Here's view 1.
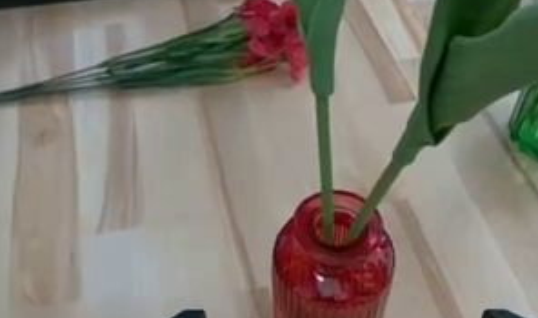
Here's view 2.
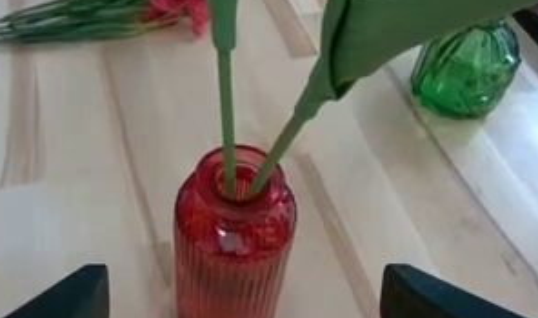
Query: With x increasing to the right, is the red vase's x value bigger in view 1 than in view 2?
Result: yes
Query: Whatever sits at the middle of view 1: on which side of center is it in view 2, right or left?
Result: left
